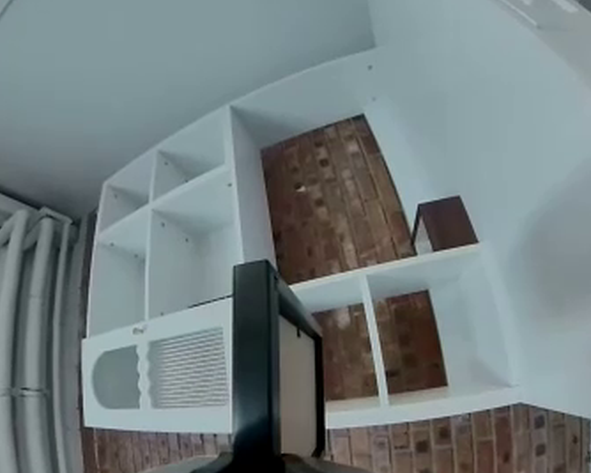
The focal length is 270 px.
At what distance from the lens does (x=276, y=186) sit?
110.5cm

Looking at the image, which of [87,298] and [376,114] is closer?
[376,114]

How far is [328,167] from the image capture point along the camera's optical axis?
1074 millimetres

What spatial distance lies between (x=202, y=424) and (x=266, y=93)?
1.015 metres

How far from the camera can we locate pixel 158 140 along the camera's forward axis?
1136 millimetres

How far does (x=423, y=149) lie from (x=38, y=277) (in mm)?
1772

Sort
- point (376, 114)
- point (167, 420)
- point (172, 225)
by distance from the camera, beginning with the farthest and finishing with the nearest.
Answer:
point (376, 114) > point (172, 225) > point (167, 420)

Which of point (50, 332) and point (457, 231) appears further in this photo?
point (50, 332)

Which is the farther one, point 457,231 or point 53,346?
point 53,346

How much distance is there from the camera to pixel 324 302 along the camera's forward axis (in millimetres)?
664

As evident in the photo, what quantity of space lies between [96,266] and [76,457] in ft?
3.586

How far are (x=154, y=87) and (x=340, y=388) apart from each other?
4.178ft

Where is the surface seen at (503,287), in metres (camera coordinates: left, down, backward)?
(-0.381, 0.068, -0.431)

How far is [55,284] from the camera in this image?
3.825ft

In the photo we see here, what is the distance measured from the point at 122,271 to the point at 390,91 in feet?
4.003

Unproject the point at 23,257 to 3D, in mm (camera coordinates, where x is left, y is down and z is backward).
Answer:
(1582, 1, -1134)

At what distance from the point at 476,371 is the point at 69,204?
211.0 centimetres

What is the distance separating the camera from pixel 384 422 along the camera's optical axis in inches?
15.57

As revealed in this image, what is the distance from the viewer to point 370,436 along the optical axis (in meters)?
0.617

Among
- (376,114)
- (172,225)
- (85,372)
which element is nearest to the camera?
(85,372)

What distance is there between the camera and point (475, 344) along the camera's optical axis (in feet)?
1.788

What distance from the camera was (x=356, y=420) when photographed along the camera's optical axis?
16.12 inches

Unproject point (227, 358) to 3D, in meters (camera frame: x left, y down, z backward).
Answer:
(0.147, 0.261, -0.522)
